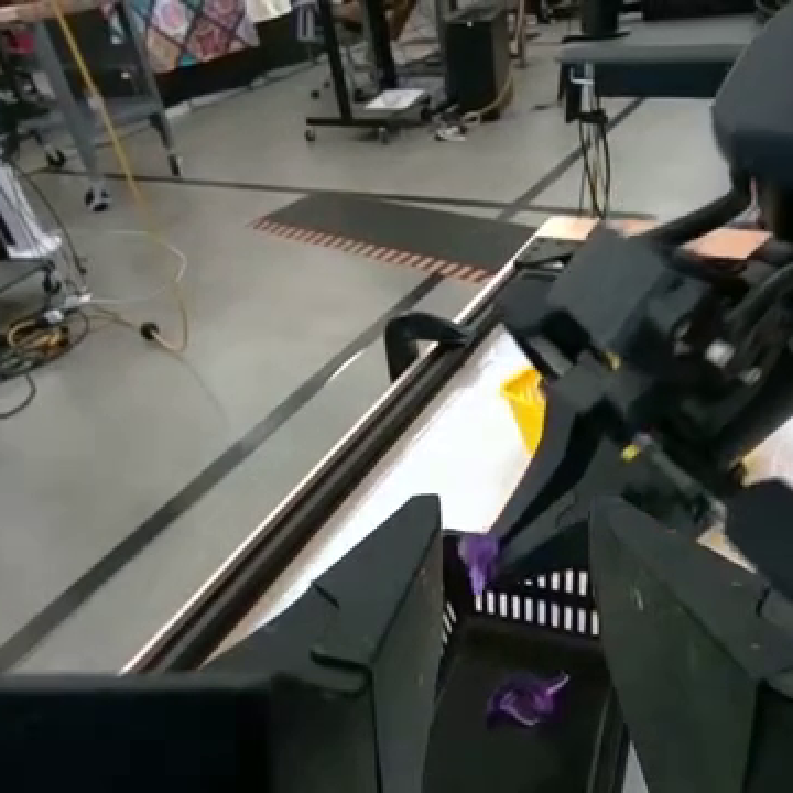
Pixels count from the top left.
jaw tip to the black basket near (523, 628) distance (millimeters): 280
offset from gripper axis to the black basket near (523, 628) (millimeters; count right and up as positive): 25, -181
